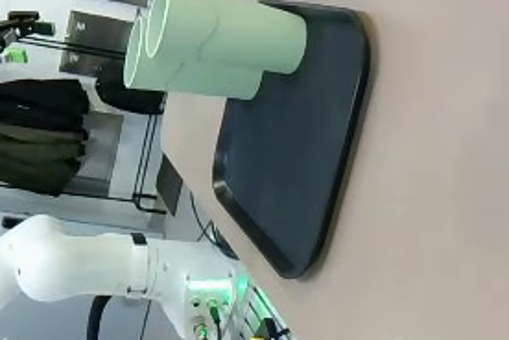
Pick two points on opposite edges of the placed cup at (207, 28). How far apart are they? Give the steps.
Real size ≈ 17.1 cm
Edges: (149, 16), (304, 48)
Size in the image = sqrt((304 - 149)^2 + (48 - 16)^2) = 158 px
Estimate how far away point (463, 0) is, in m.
0.443
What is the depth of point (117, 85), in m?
4.403
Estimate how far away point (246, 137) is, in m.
0.835
